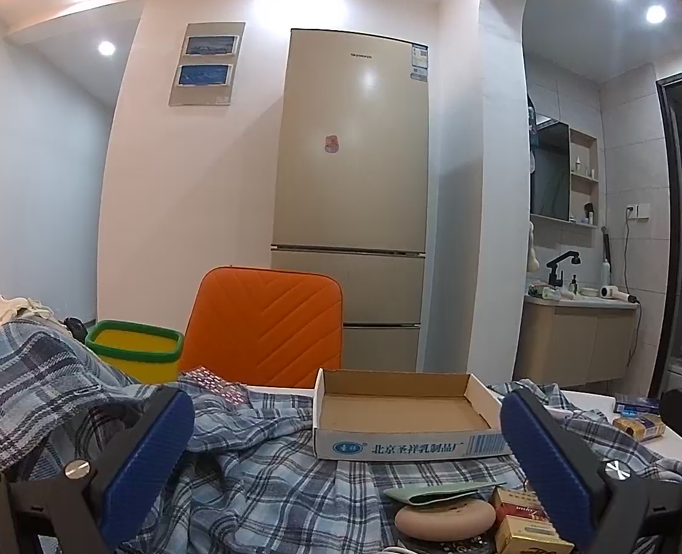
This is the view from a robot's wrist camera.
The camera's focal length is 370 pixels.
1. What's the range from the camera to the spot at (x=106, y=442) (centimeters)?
21.2 centimeters
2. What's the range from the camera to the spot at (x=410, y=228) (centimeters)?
124.8 centimeters
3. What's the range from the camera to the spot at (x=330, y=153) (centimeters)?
119.3 centimeters
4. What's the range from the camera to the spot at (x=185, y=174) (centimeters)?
161.6 centimeters
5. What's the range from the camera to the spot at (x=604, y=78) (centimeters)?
180.6 centimeters
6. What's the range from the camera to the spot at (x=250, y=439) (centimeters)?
36.2 centimeters
